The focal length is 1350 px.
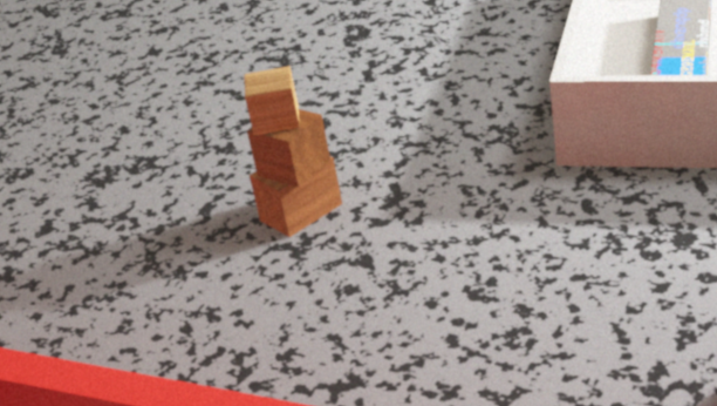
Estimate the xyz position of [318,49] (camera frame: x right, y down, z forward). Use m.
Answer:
(-0.038, -0.143, 1.267)

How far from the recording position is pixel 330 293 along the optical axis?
0.957 meters

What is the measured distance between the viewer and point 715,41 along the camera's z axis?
116.0 centimetres

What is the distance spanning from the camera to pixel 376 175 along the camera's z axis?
3.526 ft

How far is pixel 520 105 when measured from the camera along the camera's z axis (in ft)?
3.704

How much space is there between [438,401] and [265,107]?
0.857 feet

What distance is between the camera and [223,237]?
103.6cm

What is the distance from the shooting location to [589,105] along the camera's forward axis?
1.008 meters

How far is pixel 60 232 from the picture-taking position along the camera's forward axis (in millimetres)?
1077

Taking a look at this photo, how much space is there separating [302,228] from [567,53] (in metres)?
0.243

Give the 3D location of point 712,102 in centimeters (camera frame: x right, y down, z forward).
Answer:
(25.7, -7.3, 98.0)

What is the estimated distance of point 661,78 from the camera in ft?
3.229
